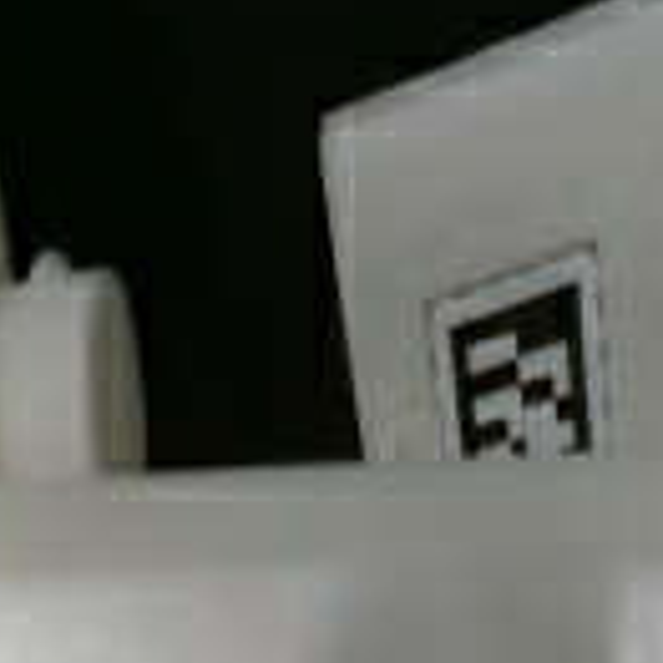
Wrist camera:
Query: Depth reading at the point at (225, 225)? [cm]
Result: 13.2 cm
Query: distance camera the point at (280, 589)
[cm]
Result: 7.0 cm
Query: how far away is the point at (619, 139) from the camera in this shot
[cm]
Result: 11.4 cm
